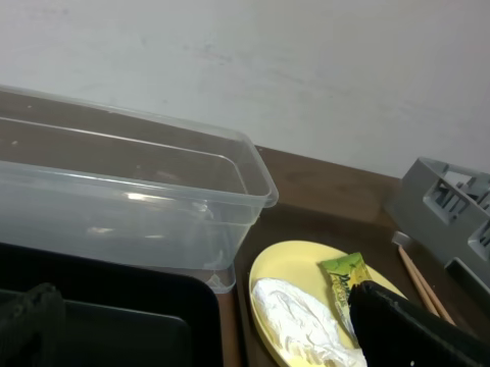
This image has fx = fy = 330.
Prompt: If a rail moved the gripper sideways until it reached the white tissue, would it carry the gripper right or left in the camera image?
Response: right

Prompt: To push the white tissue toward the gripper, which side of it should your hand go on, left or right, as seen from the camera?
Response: right

